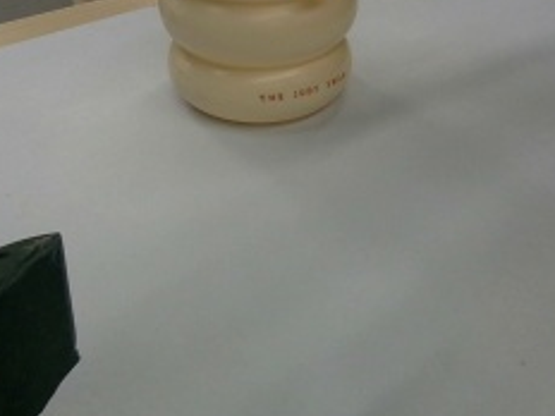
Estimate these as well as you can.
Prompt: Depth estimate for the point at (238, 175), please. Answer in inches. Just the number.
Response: 9.9

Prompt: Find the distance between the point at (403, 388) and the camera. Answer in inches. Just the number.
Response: 6.7

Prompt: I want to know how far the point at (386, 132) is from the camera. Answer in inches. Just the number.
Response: 11.0

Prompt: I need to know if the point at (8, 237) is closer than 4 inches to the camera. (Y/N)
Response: N

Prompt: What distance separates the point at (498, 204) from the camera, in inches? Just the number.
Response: 9.3

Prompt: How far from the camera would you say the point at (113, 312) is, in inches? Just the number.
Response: 7.6

